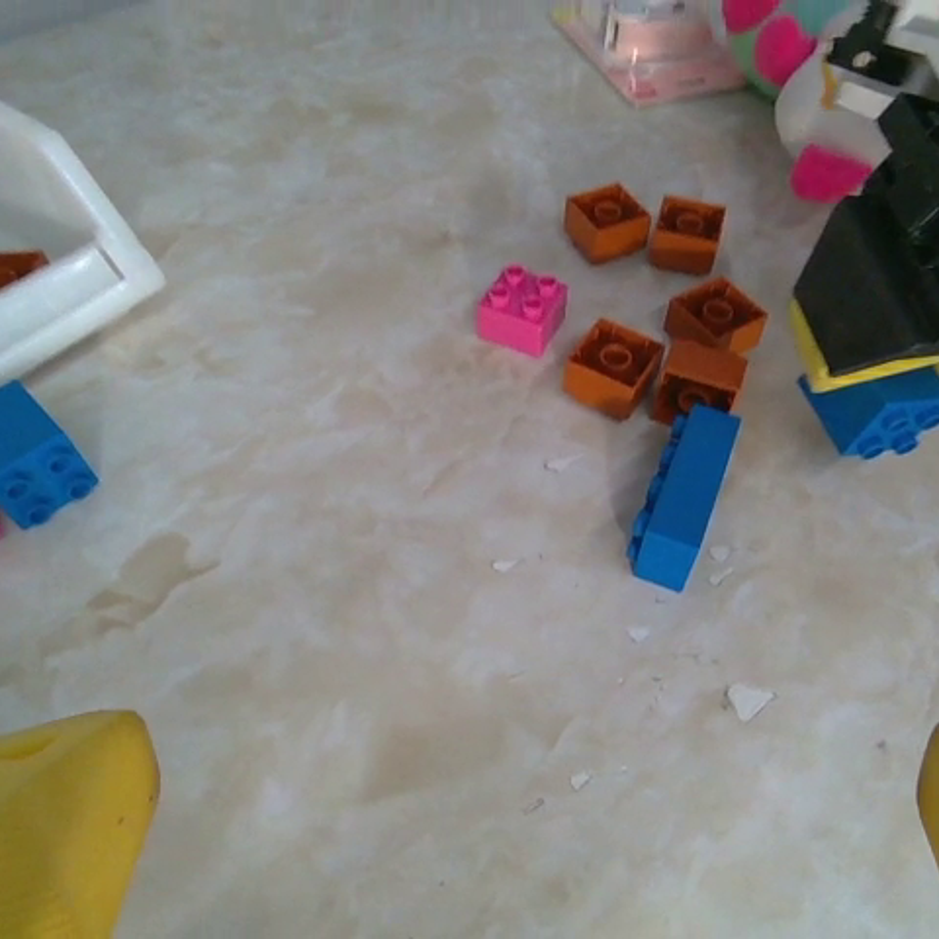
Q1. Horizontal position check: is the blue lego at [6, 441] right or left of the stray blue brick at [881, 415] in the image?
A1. left

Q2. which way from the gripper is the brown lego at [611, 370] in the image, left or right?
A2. right

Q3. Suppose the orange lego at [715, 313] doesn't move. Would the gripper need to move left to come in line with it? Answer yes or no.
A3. No

